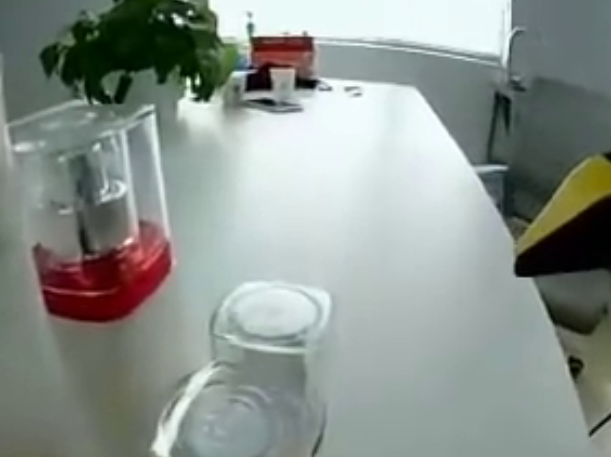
What's the camera's distance to the pump bottle at pixel x=92, y=206?

~4.1 inches

What depth would a depth sensor at the camera report for the spot at x=349, y=22?

~85.2 inches

How far from the camera would you say the spot at x=460, y=332 is?

~12.1 inches

What is the depth value of the spot at x=339, y=237?

~16.9 inches

